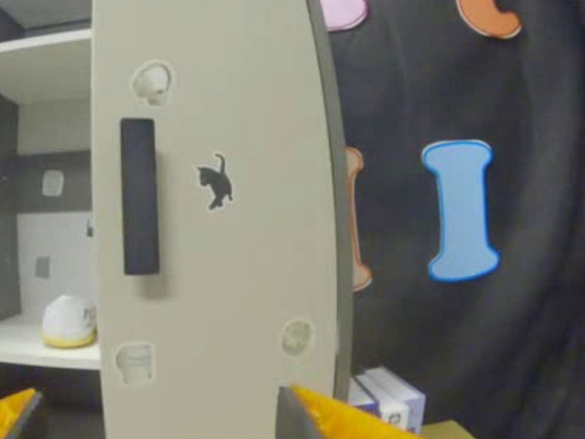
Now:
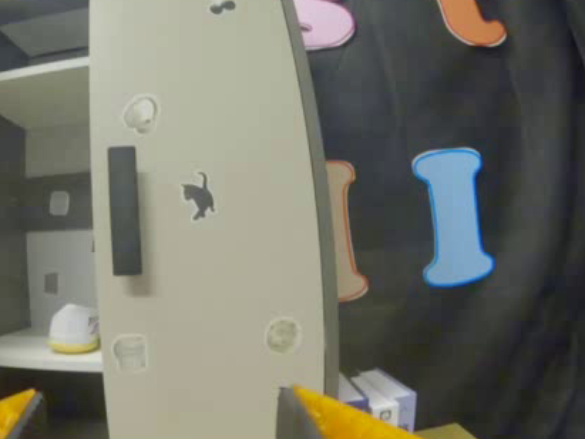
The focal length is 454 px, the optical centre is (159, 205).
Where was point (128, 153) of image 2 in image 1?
[145, 127]
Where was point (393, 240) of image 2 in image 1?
[398, 232]
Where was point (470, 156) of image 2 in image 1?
[480, 148]
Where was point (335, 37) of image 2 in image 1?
[347, 20]
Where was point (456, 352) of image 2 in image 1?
[457, 350]
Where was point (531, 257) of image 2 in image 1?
[536, 254]
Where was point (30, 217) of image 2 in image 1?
[22, 197]
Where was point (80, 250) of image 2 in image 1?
[74, 233]
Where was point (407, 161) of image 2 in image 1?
[417, 152]
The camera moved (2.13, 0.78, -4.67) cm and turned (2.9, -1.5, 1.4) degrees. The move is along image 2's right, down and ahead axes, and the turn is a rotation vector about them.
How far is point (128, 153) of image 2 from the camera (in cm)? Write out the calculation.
In image 1: (145, 127)
Lens distortion: too large to triangulate
Depth by eye ≈ 50.6 cm
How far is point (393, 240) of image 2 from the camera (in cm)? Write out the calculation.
In image 1: (398, 232)
Lens distortion: too large to triangulate
Depth by eye ≈ 85.5 cm
